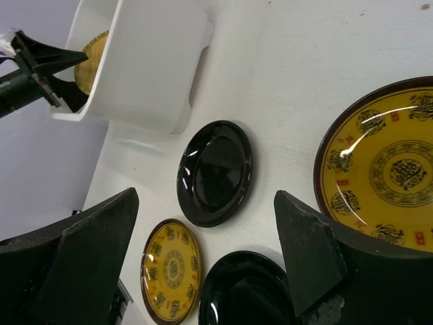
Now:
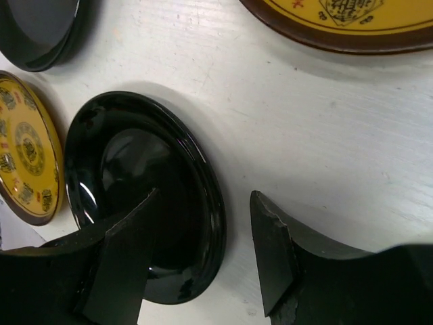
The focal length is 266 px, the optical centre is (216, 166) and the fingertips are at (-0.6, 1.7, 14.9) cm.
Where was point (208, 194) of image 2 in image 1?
out of view
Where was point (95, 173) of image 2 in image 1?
[222, 298]
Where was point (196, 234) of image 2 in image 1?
out of view
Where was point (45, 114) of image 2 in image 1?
[196, 250]
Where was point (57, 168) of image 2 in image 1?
[194, 288]
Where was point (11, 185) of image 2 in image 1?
[150, 290]
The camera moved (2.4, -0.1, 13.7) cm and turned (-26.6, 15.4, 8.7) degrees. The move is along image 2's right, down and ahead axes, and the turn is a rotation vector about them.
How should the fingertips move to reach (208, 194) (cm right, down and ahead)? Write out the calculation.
Match in image 1: out of view, so can't triangulate
Depth ≈ 14.6 cm
Right of the camera = (x - centre x) × depth / focal length = (208 - 216) × 14.6 / 266 = -0.4 cm
Down from the camera = (y - centre y) × depth / focal length = (194 - 166) × 14.6 / 266 = 1.5 cm
Offset = (right, down, depth) - fingertips = (-0.4, 1.5, 14.6) - (-0.6, 1.7, 14.9) = (0.2, -0.2, -0.3) cm
If I closed now, would that point be between the fingertips? yes
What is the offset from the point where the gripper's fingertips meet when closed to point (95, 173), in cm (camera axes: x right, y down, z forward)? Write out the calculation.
Match in image 1: (222, 298)
Lens distortion: small
With the camera's turn undone = (222, 298) rotated by (26.6, -15.4, -8.7) degrees = (161, 169)
Parallax in x = 161 - 95 = 66 px
Pixels from centre = 161 - 216 = -55 px
Depth = (focal length × move right - pixels from centre × move ahead) / parallax = (266 × 2.4 - (-55) × 13.7) / 66 = (638.4 - (-753.5)) / 66 = 1391.9 / 66 = 21.1 cm
Right of the camera = (x - centre x) × depth / focal length = (95 - 216) × 21.1 / 266 = -9.6 cm
Down from the camera = (y - centre y) × depth / focal length = (173 - 166) × 21.1 / 266 = 0.6 cm
Offset = (right, down, depth) - fingertips = (-9.6, 0.6, 21.1) - (-0.6, 1.7, 14.9) = (-9.0, -1.1, 6.2) cm
If I closed now, would that point be between the fingertips? no
